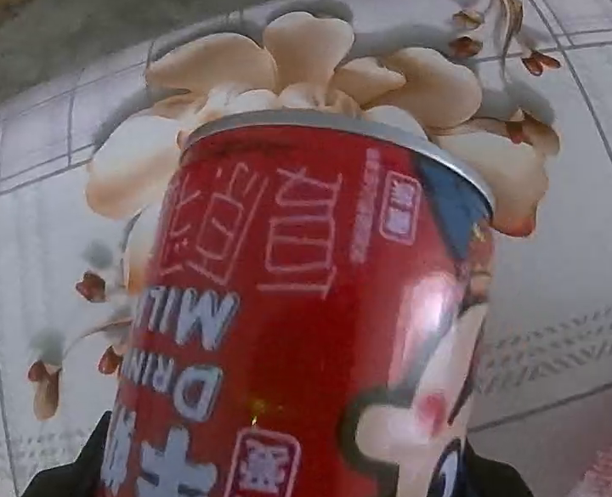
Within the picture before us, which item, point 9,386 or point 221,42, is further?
point 221,42

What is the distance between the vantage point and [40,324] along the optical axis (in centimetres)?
13.9

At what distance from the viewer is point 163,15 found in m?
0.774

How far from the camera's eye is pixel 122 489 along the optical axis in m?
0.073

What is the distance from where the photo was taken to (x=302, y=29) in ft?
0.512

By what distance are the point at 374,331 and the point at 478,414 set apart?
0.213 feet

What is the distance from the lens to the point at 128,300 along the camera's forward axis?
0.138 meters

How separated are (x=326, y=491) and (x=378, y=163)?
0.049 meters

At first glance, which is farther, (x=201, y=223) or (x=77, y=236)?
(x=77, y=236)

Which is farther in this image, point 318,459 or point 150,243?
point 150,243

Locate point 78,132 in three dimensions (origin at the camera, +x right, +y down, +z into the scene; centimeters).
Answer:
(-7.3, -3.9, 15.5)

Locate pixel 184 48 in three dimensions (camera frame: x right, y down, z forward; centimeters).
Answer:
(-3.9, -6.6, 16.0)

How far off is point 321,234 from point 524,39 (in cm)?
12.0

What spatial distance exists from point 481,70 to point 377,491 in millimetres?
125

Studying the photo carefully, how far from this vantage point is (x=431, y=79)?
0.481 feet

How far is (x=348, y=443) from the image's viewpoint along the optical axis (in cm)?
6.9

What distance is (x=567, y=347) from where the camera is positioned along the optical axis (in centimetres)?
12.3
